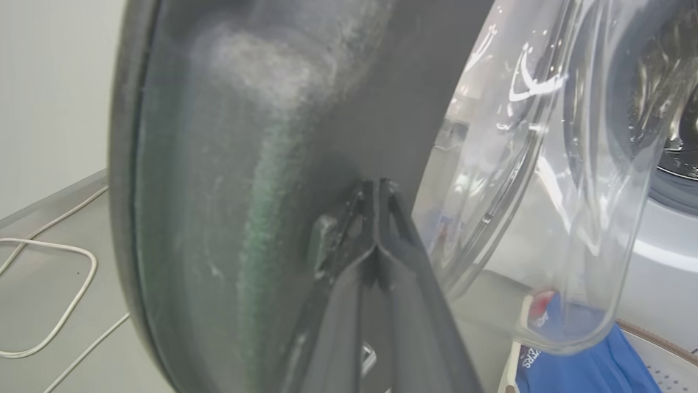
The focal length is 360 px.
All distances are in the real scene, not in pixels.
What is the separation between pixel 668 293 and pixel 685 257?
0.067 meters

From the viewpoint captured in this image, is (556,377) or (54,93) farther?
(54,93)

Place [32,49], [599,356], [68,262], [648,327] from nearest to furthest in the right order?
1. [599,356]
2. [648,327]
3. [32,49]
4. [68,262]

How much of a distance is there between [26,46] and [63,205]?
37.8 cm

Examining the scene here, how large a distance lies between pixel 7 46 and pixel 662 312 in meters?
1.204

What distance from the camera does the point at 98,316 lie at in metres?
0.684

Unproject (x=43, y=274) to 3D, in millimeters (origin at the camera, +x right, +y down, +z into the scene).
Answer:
(-605, 154, 760)

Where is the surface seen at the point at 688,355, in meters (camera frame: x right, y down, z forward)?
(0.473, 0.224, 0.463)

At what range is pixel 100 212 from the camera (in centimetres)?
87.9

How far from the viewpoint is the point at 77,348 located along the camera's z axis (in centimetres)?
64.4

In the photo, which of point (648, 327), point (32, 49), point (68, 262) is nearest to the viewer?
point (648, 327)

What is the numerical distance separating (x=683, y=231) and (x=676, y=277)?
7.3 centimetres

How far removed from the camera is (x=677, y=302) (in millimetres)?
503

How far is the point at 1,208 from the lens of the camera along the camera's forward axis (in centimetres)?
84.2

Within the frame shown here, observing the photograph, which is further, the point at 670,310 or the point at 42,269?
the point at 42,269

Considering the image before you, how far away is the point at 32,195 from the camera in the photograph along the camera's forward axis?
84.9 cm

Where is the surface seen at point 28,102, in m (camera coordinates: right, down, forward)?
(-0.627, -0.183, 0.724)

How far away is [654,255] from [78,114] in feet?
3.520

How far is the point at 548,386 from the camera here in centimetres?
47.4

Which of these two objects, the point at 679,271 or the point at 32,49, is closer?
the point at 679,271

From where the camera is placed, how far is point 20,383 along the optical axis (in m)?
0.603

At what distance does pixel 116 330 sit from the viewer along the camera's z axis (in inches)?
26.09

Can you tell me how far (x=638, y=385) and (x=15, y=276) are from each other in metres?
1.095
